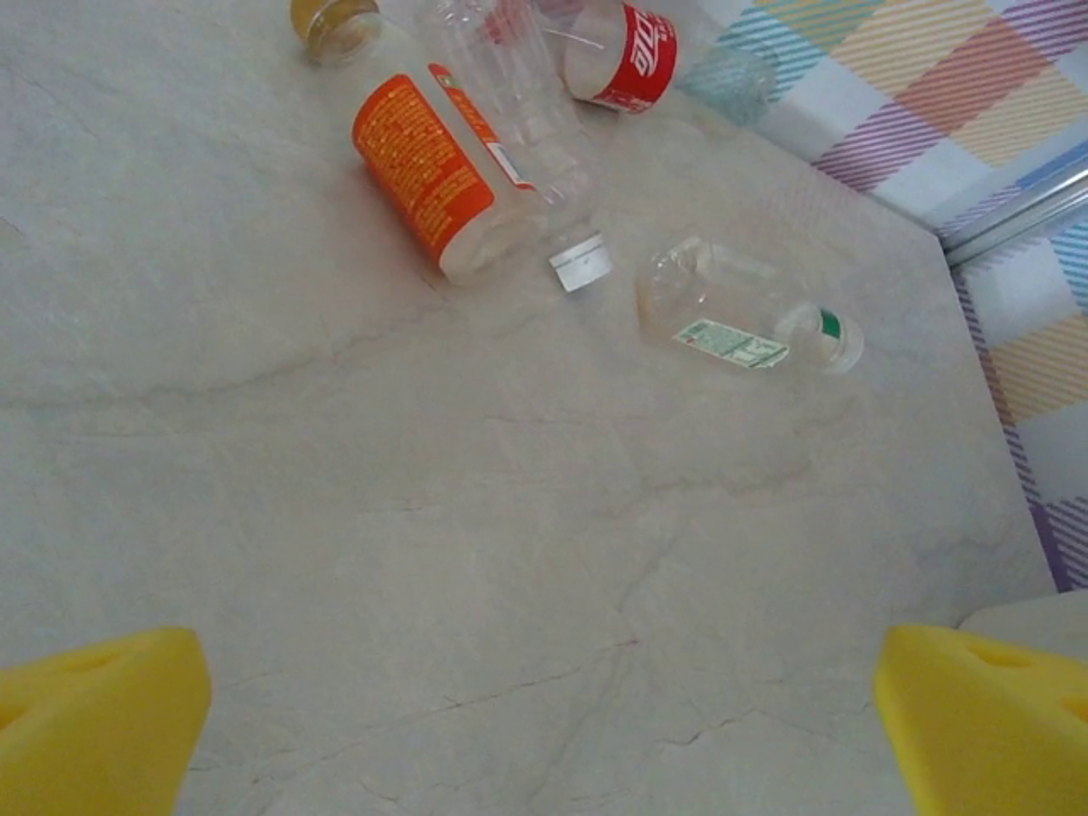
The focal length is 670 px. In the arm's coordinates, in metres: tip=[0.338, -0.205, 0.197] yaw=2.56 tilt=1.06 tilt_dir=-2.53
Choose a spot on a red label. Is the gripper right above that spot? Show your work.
Red label: pixel (648, 63)
Spot straight below the gripper: (248, 721)
Offset right in the picture ~ 0.156 m
Offset up in the picture ~ 0.380 m
Picture right, in the arm's axes = (cos(yaw), sin(yaw)) = (cos(2.56), sin(2.56)) = (-0.836, 0.549)
Picture up, in the arm's axes = (-sin(yaw), cos(yaw)) = (-0.549, -0.836)
Move = offset right * picture right + offset up * picture up = 0.156 * (-0.836, 0.549) + 0.380 * (-0.549, -0.836) = (-0.339, -0.232) m
Goal = tip + move = (0.338, -0.205) + (-0.339, -0.232) = (-0.001, -0.437) m
Length of the move = sqrt((-0.339)**2 + (-0.232)**2) = 0.411 m
Lined up (within 0.02 m)? 0.411 >= 0.02, so no
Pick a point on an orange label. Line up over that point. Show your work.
Orange label: pixel (417, 160)
Spot straight below the gripper: (248, 721)
Offset right in the picture ~ 0.017 m
Offset up in the picture ~ 0.222 m
Picture right, in the arm's axes = (cos(yaw), sin(yaw)) = (cos(2.56), sin(2.56)) = (-0.836, 0.549)
Picture up, in the arm's axes = (-sin(yaw), cos(yaw)) = (-0.549, -0.836)
Move = offset right * picture right + offset up * picture up = 0.017 * (-0.836, 0.549) + 0.222 * (-0.549, -0.836) = (-0.136, -0.176) m
Goal = tip + move = (0.338, -0.205) + (-0.136, -0.176) = (0.202, -0.381) m
Length of the move = sqrt((-0.136)**2 + (-0.176)**2) = 0.222 m
Lined up before moving (within 0.02 m)? 0.222 >= 0.02, so no
